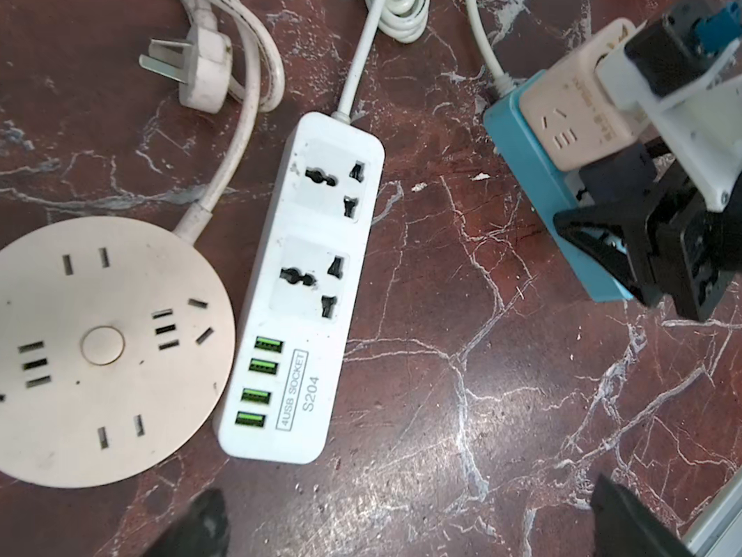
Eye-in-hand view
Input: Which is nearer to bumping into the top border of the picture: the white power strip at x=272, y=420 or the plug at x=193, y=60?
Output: the plug
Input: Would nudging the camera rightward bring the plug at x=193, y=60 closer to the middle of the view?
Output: no
